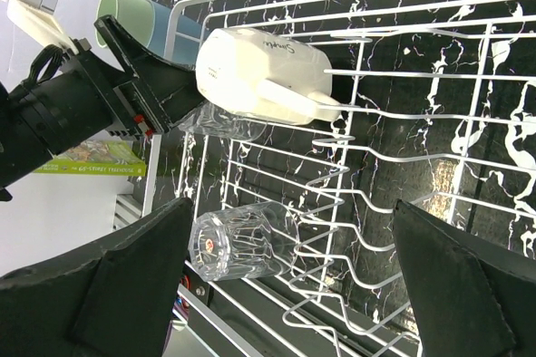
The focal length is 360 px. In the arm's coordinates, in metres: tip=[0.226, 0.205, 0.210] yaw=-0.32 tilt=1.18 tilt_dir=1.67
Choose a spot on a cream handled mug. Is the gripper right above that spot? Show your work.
Cream handled mug: pixel (260, 75)
Where the gripper would land: (462, 207)
Error right in the image ≈ -0.110 m
Error up in the image ≈ 0.111 m
Image right, in the arm's axes = (cos(yaw), sin(yaw)) = (cos(-0.32), sin(-0.32)) = (0.949, -0.315)
Image up, in the arm's axes = (-sin(yaw), cos(yaw)) = (0.315, 0.949)
Move = error right × image right + error up × image up = -0.110 × (0.949, -0.315) + 0.111 × (0.315, 0.949) = (-0.069, 0.140) m
Target = tip + move = (0.226, 0.205) + (-0.069, 0.140) = (0.157, 0.345) m
Length of the move = √((-0.069)² + 0.140²) = 0.156 m
Lined up (within 0.02 m)? 0.156 ≥ 0.02, so no
